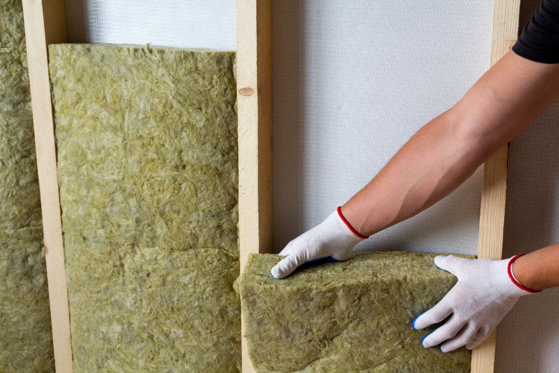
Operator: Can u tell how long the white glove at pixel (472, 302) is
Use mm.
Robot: 217 mm
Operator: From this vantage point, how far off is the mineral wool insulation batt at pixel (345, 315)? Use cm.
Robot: 110.8 cm
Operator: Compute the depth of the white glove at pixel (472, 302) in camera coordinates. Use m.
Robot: 1.093 m
